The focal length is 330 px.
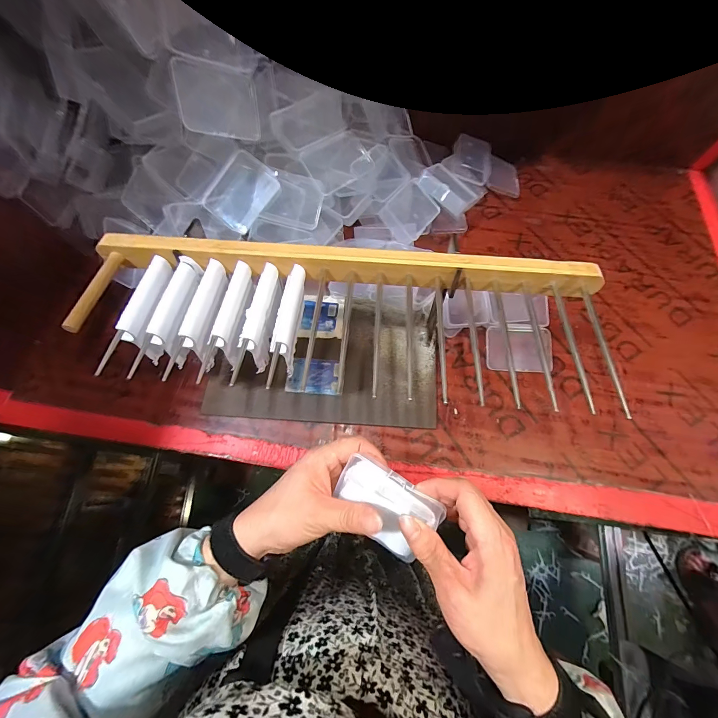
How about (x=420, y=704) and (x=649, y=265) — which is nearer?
(x=420, y=704)

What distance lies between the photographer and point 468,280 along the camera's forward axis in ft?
1.026

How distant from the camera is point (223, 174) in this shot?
397 millimetres

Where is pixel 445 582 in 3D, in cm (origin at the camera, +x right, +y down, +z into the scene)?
(5.8, 14.8, 21.7)

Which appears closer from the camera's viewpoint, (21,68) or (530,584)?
(21,68)

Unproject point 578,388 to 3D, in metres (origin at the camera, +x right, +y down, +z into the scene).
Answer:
(0.286, 0.038, 0.425)

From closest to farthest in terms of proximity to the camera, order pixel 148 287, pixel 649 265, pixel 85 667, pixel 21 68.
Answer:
pixel 85 667, pixel 148 287, pixel 21 68, pixel 649 265

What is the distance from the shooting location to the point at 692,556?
3.503 ft

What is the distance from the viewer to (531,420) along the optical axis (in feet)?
1.350

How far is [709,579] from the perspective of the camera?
1.026 m

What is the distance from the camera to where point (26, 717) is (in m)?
0.189

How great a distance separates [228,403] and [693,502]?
56.5 centimetres

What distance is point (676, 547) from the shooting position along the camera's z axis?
1.125m

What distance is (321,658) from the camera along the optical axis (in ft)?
0.858

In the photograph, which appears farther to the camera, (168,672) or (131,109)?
(131,109)

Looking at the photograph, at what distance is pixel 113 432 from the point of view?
1.370ft

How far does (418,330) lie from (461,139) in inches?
12.90

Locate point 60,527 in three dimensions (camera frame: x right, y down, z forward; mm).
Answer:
(-552, 312, 603)

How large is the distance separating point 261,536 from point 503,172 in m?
0.629

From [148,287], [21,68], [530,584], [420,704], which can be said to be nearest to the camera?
[420,704]

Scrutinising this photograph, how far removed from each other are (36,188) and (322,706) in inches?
25.00

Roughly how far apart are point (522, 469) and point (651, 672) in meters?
0.876

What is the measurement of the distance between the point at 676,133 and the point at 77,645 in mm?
940
